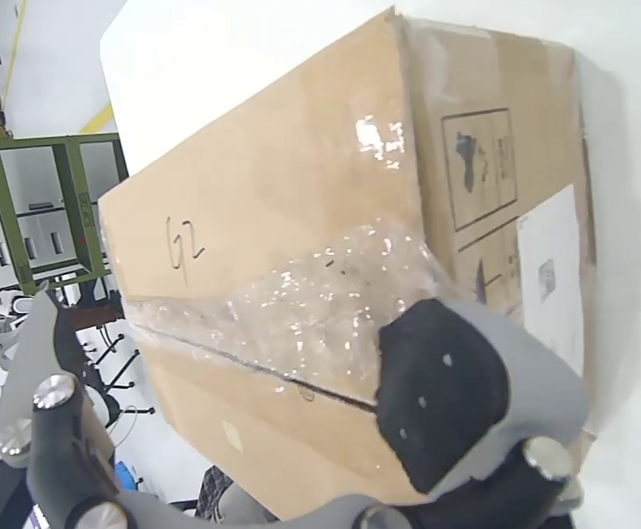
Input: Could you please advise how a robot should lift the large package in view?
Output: Support it firmly from both sides
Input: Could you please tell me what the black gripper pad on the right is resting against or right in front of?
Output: The taped side of the cardboard box
Input: Would you say the box seen at [274, 201] lies more than 20 cm from where the camera is? Reply YES or NO.
Output: NO
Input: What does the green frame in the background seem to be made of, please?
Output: Painted metal
Input: how far away is the box seen at [274, 201] from the surface at [37, 199]
Output: about 189.5 cm
